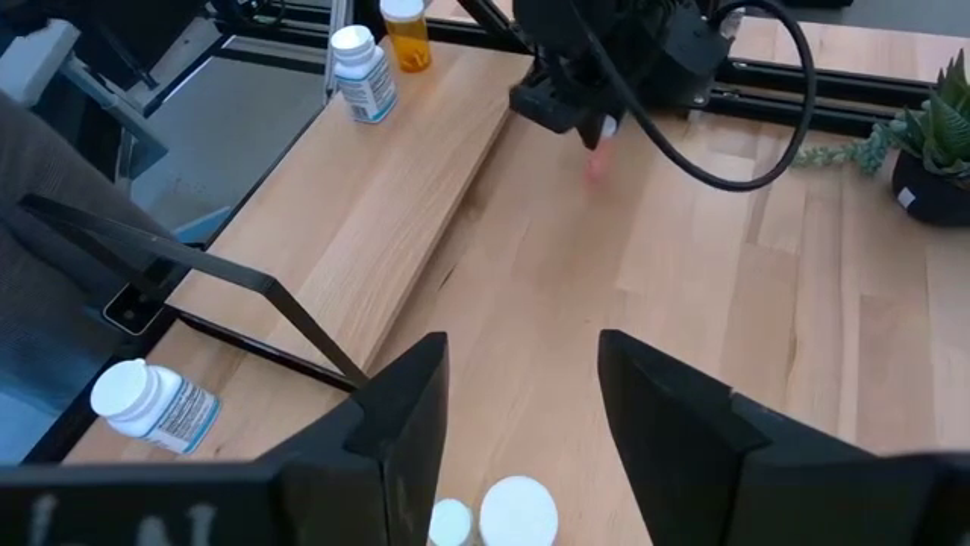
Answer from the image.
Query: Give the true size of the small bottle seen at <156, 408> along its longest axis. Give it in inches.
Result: Looks like 3.5 inches.
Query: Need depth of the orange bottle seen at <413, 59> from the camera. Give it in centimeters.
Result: 55.4 centimeters.
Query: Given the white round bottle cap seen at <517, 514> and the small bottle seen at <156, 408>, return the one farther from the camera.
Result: I think the small bottle.
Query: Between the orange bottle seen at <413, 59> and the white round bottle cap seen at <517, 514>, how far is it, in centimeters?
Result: Straight line: 47.8 centimeters.
